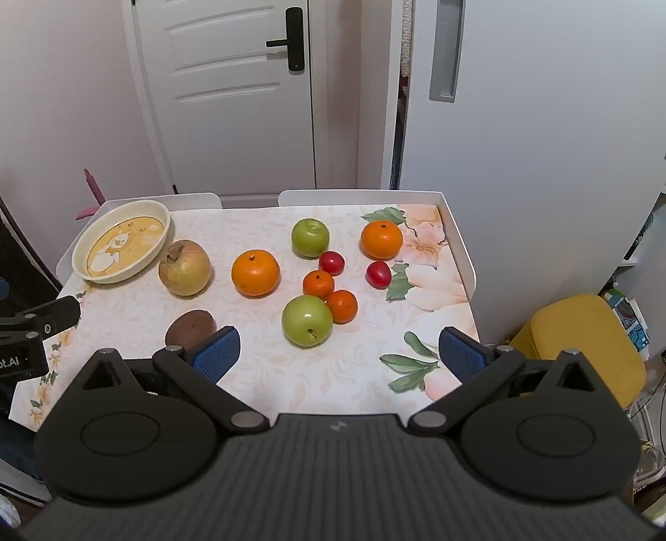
(1) How far apart, point to point, are the yellow stool near (x=581, y=322) and the cream plate near (x=125, y=239), in inches?
Solution: 44.7 inches.
